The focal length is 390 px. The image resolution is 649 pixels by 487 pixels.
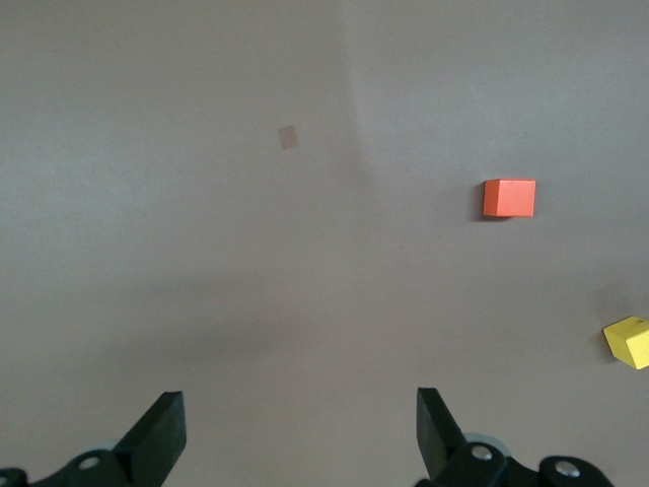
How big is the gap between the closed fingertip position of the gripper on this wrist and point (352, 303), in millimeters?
416

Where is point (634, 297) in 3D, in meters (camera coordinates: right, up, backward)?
(0.453, -0.073, -0.575)

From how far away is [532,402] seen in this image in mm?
597

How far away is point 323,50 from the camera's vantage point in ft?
1.740

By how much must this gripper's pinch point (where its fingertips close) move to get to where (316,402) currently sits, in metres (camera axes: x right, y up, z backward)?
(-0.006, -0.173, -0.434)

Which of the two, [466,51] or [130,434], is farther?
[466,51]

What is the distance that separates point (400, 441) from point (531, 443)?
0.675 ft

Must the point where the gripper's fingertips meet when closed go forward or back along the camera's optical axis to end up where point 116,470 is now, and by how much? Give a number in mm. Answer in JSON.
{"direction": "back", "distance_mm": 63}

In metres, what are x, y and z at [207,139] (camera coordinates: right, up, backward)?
(-0.168, 0.151, -0.546)

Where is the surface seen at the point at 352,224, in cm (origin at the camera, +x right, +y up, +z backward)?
(3.5, 3.3, -56.2)

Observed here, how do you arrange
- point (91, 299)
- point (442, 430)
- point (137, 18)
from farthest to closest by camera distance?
point (91, 299) > point (137, 18) > point (442, 430)

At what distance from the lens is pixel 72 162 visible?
55.1 cm

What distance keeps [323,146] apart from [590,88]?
37.6 centimetres

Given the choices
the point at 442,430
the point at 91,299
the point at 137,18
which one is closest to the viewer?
the point at 442,430

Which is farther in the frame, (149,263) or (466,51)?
(149,263)

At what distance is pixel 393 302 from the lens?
22.72 inches

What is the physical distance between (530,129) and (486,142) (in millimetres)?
64

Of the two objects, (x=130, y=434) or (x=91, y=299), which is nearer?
(x=130, y=434)

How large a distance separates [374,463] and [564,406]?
30.5 cm

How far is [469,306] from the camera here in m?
0.578

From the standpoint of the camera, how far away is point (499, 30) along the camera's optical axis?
20.73 inches

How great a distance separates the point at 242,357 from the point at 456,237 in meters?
0.361

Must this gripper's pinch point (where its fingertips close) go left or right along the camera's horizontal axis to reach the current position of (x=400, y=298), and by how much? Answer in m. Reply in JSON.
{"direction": "right", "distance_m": 0.116}

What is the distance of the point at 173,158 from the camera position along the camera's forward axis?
1.803 ft

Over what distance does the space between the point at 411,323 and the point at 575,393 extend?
10.98 inches

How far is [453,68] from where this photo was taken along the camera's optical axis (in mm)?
533

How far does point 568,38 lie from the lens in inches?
20.78
